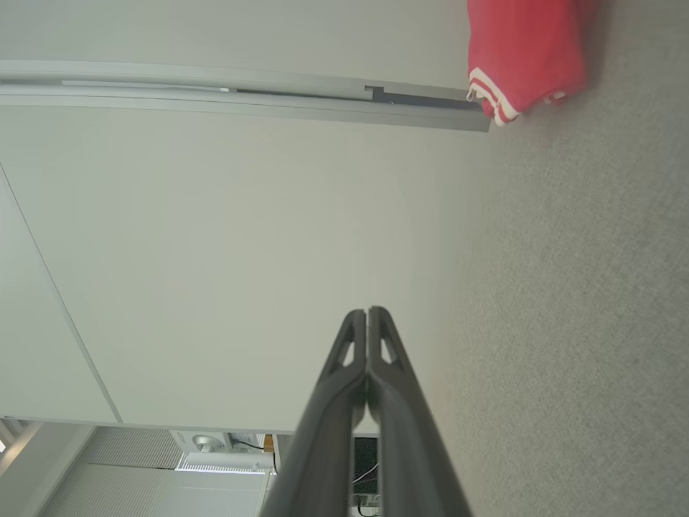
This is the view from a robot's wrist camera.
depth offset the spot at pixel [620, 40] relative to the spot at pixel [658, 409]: 0.024 m
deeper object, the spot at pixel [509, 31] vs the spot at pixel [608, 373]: the spot at pixel [509, 31]
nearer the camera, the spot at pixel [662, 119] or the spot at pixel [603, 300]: the spot at pixel [662, 119]
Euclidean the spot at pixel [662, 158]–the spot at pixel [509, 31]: 0.111 m
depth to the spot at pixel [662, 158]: 0.140 m
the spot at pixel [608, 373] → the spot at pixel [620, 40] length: 0.167 m
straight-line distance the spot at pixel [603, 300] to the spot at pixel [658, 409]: 0.055 m
